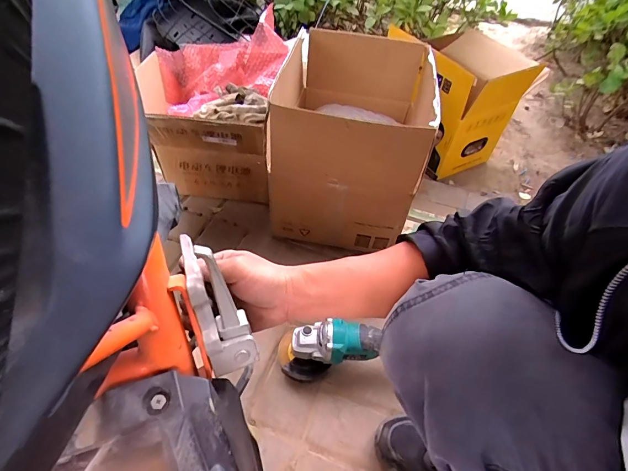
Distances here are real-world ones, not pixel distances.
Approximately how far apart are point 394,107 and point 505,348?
93.2 cm

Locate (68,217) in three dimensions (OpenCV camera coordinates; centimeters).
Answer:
(-8.8, -0.7, 13.1)

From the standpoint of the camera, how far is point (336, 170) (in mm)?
699

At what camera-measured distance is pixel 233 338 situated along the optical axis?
0.311 meters

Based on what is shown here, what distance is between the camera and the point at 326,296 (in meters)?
0.370

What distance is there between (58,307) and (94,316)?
0.012 meters

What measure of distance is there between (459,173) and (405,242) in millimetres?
877

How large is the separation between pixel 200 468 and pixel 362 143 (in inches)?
20.69

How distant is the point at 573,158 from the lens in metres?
1.280

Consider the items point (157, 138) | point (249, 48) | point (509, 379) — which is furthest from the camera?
point (249, 48)

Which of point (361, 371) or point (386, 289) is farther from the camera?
point (361, 371)

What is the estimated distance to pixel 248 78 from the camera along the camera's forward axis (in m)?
0.956

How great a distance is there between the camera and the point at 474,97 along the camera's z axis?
94.6cm

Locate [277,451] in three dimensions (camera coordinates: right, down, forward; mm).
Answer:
(-58, 346, 582)

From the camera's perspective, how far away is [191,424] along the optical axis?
0.262 meters

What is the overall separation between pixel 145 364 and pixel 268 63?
33.92 inches

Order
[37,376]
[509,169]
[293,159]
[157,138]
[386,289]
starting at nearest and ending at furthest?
[37,376]
[386,289]
[293,159]
[157,138]
[509,169]

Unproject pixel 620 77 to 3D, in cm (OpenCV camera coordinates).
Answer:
(86.4, -44.6, 102.6)

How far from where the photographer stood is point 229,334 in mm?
311

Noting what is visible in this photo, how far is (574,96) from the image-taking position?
1.474m

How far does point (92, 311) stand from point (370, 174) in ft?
1.984

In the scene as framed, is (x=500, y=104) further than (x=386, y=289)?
Yes

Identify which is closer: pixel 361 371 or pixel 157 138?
pixel 361 371
